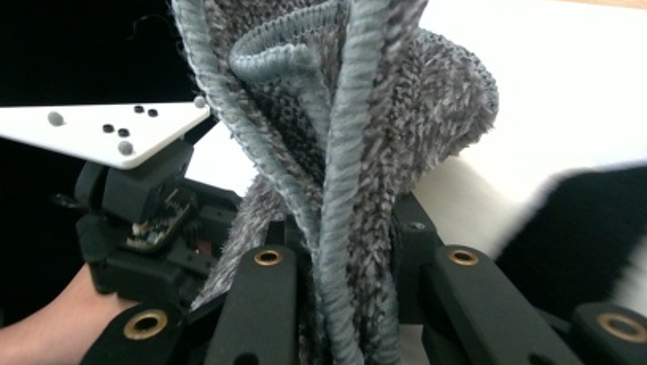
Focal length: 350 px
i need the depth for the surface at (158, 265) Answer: 158 mm
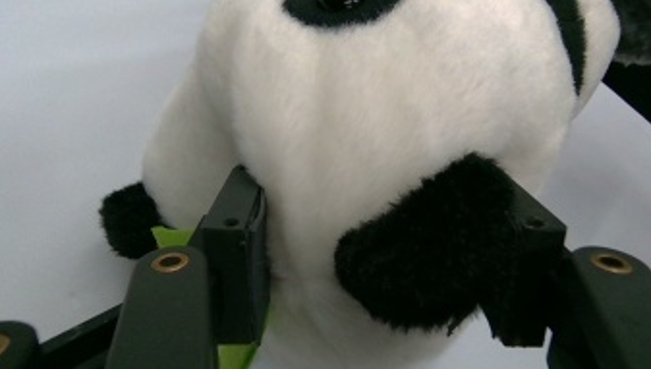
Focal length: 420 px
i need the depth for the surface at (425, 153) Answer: 86 mm
